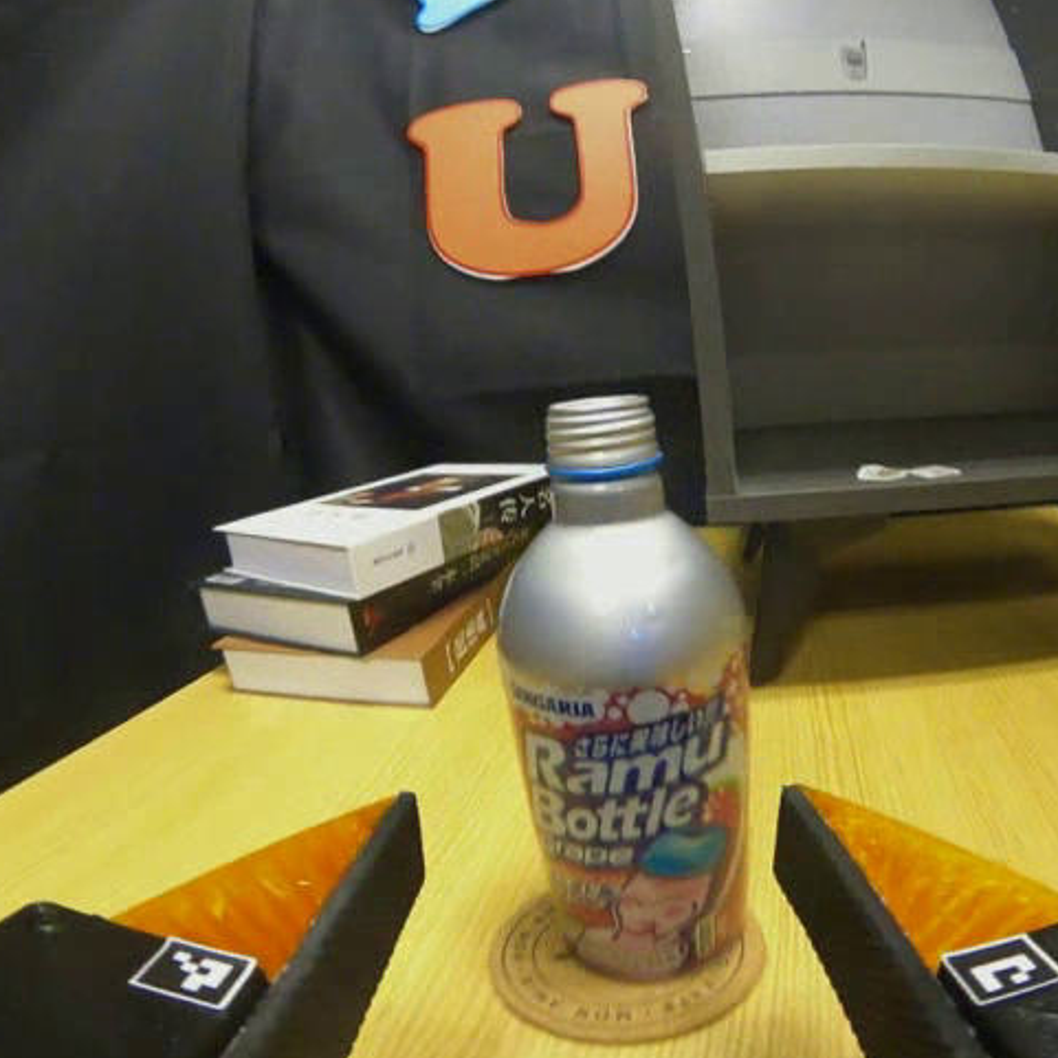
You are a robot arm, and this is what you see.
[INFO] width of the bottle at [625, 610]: 58 millimetres
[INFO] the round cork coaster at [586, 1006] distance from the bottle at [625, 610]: 162 millimetres
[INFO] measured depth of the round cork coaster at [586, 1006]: 175 millimetres
